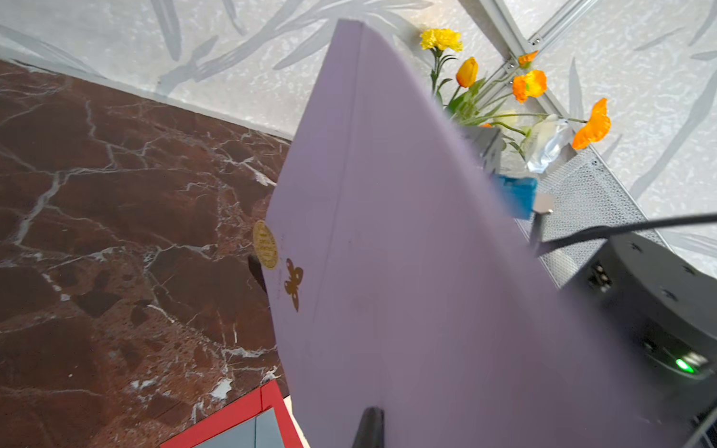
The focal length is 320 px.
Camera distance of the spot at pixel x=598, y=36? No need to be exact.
65 cm
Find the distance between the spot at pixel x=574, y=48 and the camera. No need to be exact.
68 cm
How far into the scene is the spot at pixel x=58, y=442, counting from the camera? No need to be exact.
24 cm
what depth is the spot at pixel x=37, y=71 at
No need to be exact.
39 cm
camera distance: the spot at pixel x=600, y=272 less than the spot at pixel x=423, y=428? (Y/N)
N
